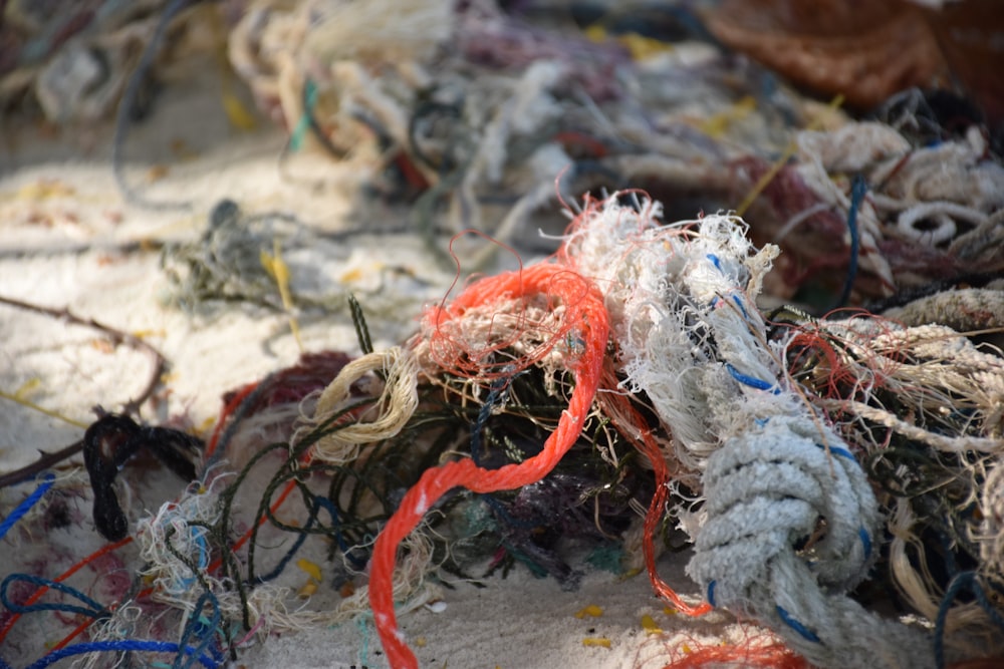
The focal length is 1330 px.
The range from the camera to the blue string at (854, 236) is 752 millimetres.
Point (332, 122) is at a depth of 987 millimetres.
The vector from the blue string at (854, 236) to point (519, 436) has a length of 231 millimetres.
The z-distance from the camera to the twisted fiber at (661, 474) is 639 millimetres.
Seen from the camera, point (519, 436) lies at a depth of 681 millimetres.
